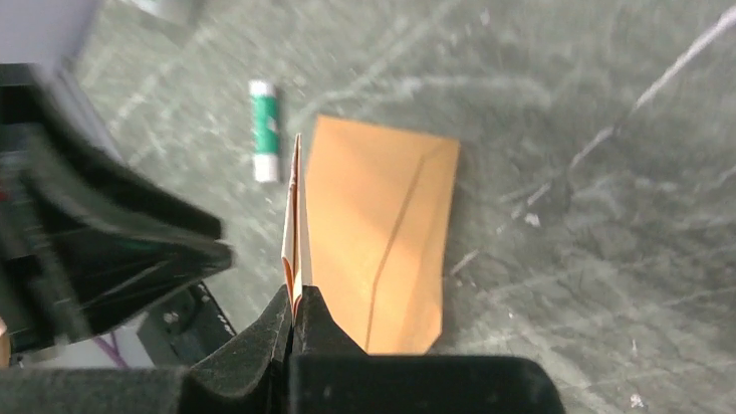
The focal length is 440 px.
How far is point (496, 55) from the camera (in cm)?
26.8
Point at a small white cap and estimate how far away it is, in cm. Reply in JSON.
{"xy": [267, 173], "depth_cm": 35.9}
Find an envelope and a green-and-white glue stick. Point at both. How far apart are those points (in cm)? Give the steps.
Envelope: pixel (380, 181), depth: about 31.6 cm
Green-and-white glue stick: pixel (264, 100), depth: about 35.5 cm
Gap across the image: about 11.3 cm
Depth gap = 35.5 - 31.6 = 3.9 cm
Straight-line distance = sqrt(gap across the image^2 + depth gap^2) = sqrt(11.3^2 + 3.9^2) = 12.0 cm
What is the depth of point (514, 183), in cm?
26.6
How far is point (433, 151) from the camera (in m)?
0.293
